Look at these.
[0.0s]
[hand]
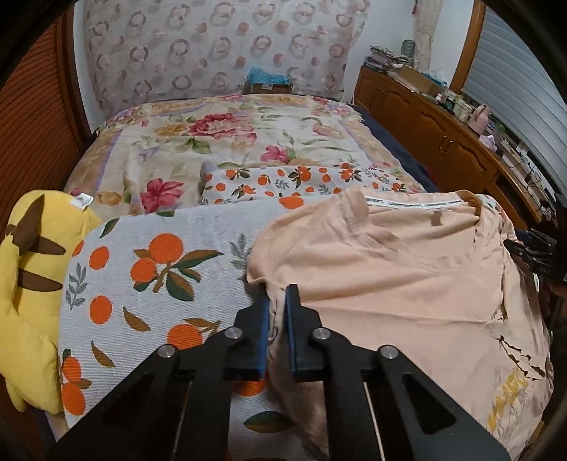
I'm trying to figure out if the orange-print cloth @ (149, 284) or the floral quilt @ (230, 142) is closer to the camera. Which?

The orange-print cloth

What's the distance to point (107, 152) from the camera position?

53.3 cm

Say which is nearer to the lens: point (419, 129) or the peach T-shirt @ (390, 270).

The peach T-shirt @ (390, 270)

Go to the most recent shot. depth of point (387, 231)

14.6 cm

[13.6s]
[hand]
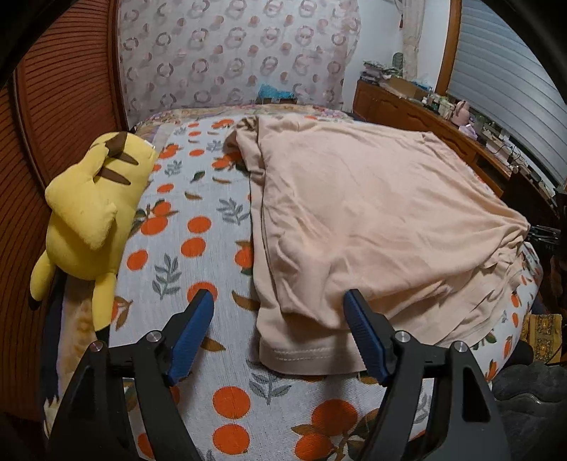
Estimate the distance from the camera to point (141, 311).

11.9 cm

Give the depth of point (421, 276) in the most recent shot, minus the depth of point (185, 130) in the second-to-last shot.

-55.3 cm

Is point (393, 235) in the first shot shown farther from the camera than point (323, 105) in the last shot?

No

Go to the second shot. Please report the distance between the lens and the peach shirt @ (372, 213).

18.0 cm

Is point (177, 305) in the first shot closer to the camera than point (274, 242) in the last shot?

Yes

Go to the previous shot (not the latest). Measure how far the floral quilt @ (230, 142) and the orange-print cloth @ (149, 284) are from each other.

63.1 cm

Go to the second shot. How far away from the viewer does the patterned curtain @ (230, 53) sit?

133.5 cm

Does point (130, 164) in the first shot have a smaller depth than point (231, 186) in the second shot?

No

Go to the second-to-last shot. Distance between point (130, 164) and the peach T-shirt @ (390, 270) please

70.0 cm

